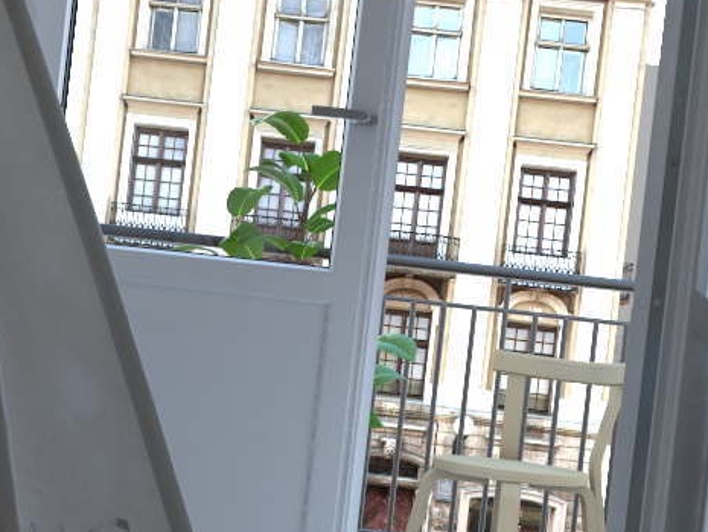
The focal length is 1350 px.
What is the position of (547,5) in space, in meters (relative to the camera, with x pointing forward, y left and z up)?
(24.96, -3.49, 4.70)

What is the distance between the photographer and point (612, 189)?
24.7 meters

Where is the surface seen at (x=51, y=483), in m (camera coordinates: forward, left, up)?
(1.40, 0.32, -0.23)

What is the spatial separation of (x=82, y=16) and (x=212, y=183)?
1.20 feet

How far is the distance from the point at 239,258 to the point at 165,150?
0.23 metres

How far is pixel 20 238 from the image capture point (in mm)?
1481

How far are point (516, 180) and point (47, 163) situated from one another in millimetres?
23505

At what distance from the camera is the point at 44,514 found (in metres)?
1.37

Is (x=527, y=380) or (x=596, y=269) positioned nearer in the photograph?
(x=527, y=380)

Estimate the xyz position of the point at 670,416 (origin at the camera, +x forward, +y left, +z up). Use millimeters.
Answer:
(1728, -404, -193)

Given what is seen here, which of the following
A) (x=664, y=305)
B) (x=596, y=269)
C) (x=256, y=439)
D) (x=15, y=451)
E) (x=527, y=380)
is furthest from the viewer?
(x=596, y=269)

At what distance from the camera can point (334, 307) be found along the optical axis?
2.30 m

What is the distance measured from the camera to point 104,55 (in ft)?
7.68

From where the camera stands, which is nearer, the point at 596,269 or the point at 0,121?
the point at 0,121

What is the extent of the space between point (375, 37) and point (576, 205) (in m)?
22.8

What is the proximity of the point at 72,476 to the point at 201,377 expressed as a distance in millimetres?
865

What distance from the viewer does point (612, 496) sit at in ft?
5.78

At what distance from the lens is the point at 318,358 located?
2.30 meters

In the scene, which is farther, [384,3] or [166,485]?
[384,3]

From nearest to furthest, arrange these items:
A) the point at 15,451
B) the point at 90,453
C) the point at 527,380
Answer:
the point at 15,451
the point at 90,453
the point at 527,380

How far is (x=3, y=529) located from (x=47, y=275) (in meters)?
0.36

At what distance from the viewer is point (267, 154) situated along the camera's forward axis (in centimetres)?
233

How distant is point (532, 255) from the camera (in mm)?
24681
